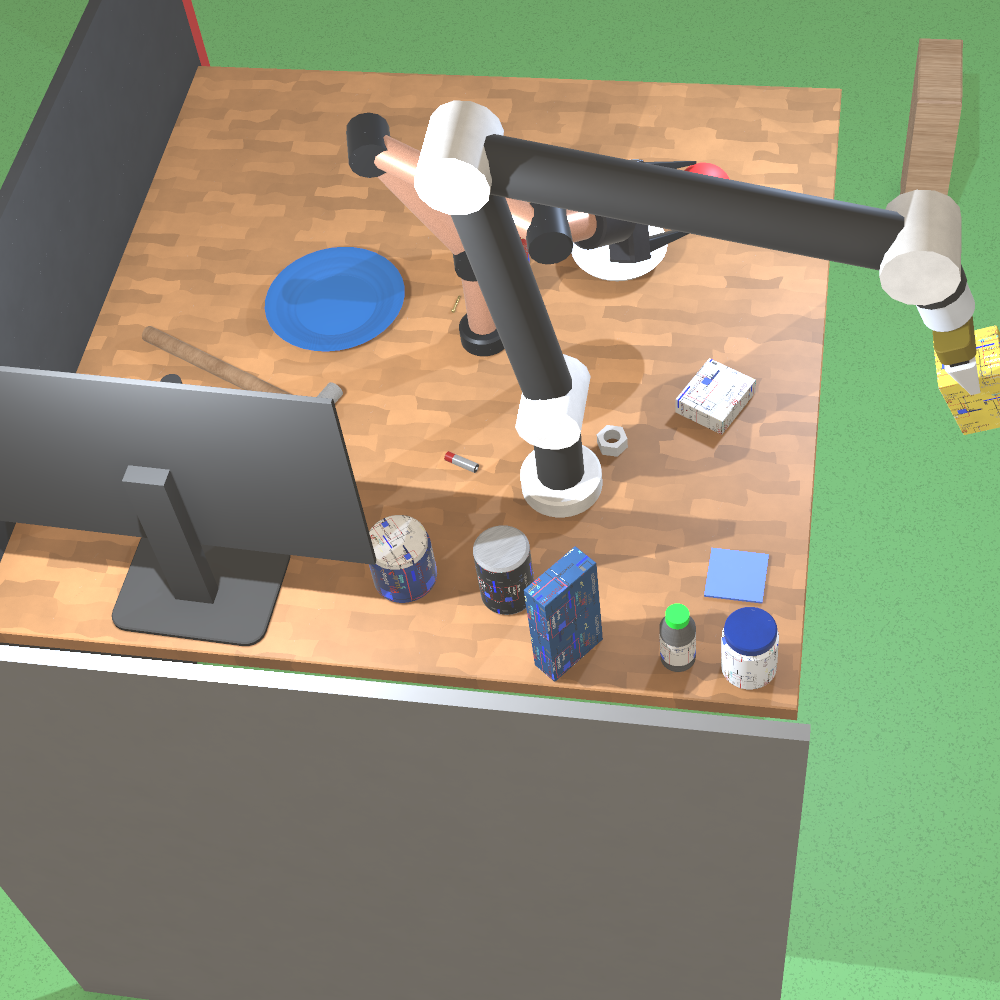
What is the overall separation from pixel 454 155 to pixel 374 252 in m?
0.828

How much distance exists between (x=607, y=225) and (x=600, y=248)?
0.457 meters

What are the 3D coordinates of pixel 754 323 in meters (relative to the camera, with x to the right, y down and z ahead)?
(0.379, -0.263, 2.536)

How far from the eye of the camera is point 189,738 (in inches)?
79.15

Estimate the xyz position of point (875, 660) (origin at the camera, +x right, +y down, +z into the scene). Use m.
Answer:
(0.686, 0.293, 3.112)

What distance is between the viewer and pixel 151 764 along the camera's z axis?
2.088 m

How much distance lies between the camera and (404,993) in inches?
103.24

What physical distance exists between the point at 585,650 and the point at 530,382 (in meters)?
0.357

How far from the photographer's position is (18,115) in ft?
13.935

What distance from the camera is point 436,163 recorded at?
6.110 ft

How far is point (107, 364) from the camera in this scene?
8.557 feet

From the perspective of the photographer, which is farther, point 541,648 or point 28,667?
point 541,648

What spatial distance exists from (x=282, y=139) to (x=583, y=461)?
89.3 centimetres

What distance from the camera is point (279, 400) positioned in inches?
76.85

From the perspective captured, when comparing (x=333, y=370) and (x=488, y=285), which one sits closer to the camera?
(x=488, y=285)

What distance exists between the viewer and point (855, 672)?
3.101 m

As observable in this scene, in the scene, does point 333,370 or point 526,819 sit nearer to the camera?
point 526,819
